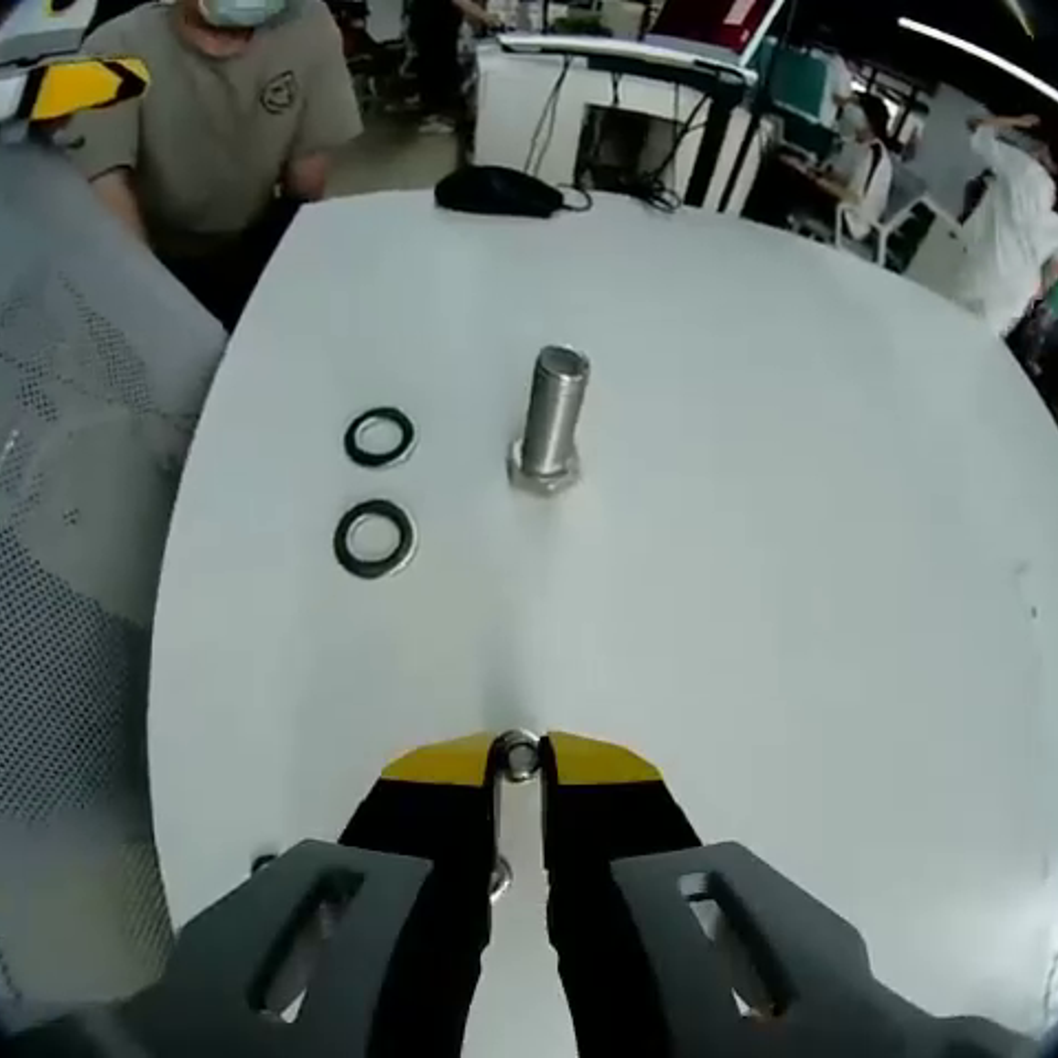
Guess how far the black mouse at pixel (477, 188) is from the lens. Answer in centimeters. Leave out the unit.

32

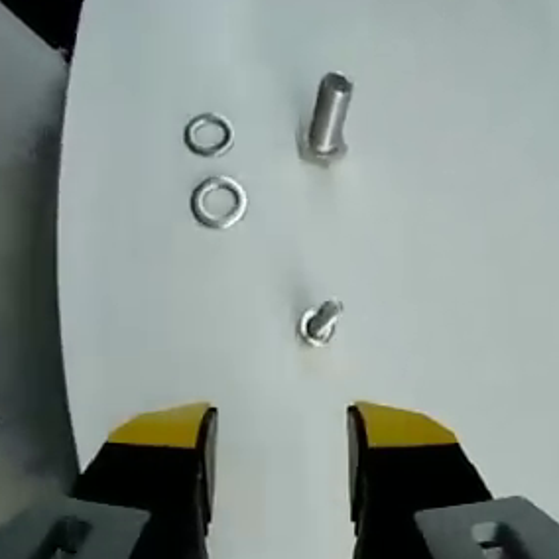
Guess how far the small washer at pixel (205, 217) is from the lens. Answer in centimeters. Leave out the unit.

26

